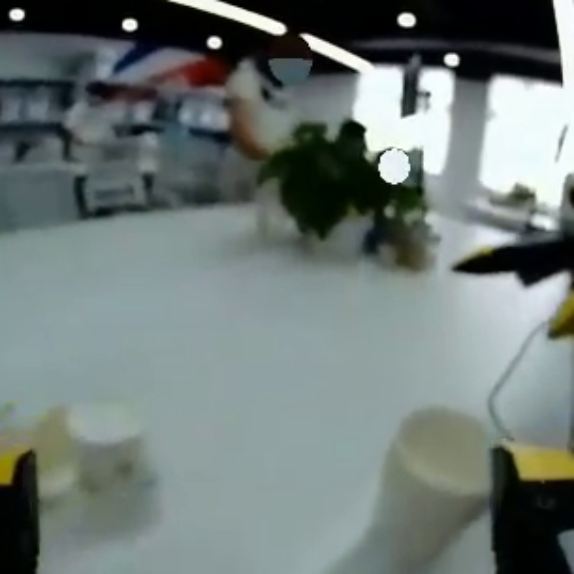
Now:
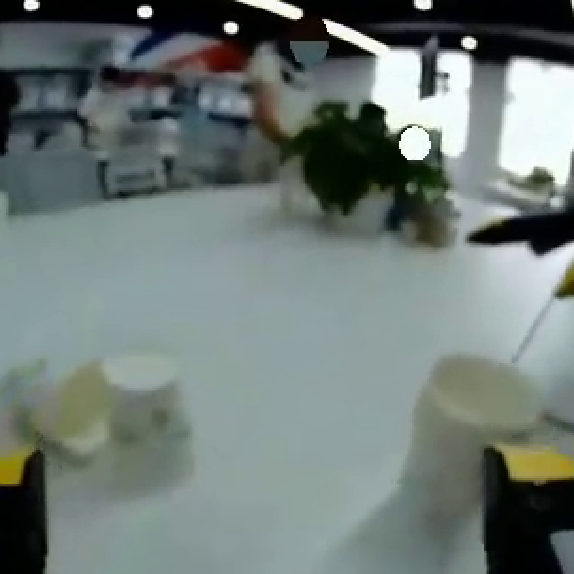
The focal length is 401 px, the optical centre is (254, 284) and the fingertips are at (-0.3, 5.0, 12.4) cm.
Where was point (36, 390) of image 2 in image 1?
[4, 432]
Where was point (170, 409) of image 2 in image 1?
[135, 460]
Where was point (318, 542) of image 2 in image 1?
out of view
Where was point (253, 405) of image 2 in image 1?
[223, 447]
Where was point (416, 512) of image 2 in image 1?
[385, 559]
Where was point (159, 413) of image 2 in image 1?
[123, 464]
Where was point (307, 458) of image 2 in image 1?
[277, 501]
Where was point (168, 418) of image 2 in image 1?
[133, 469]
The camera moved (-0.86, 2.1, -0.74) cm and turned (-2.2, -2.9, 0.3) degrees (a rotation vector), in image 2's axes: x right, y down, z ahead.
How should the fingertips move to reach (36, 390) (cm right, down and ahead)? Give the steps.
Same point in image 1: (4, 432)
Lens distortion: too large to triangulate
Depth ≈ 23.2 cm
Right of the camera ≈ -14.6 cm
Down from the camera ≈ 7.1 cm
Offset = (right, down, depth) - fingertips = (-14.6, 7.1, 23.2) - (-0.3, 5.0, 12.4) = (-14.3, 2.1, 10.8) cm
If I closed now, would that point be between the fingertips? no
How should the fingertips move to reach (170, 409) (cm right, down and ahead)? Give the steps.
Same point in image 1: (135, 460)
Lens distortion: too large to triangulate
Depth ≈ 22.8 cm
Right of the camera ≈ -5.0 cm
Down from the camera ≈ 7.5 cm
Offset = (right, down, depth) - fingertips = (-5.0, 7.5, 22.8) - (-0.3, 5.0, 12.4) = (-4.7, 2.5, 10.4) cm
If I closed now, would that point be between the fingertips? no
